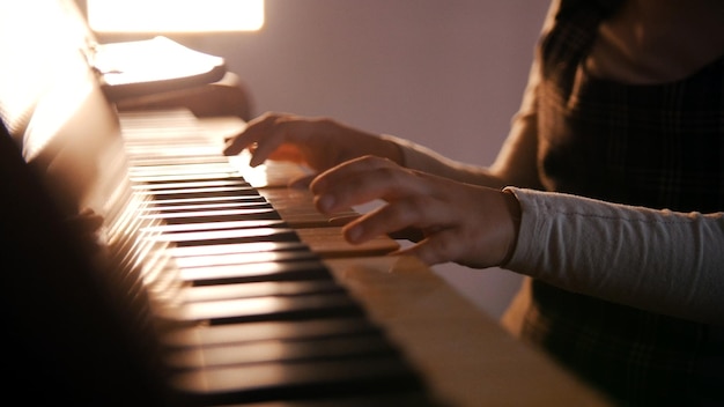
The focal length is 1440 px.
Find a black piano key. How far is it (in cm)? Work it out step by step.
Location: (281, 352)
Edges: (165, 359), (390, 345)
Apparent size = sqrt((390 - 165)^2 + (359 - 345)^2) = 225 px
Real size ≈ 8.5 cm
Distance from the camera = focal length * real size / apparent size = 1440 * 8.5 / 225 = 54.4 cm
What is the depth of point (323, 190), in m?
0.758
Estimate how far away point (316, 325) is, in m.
0.567
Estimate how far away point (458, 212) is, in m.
0.743
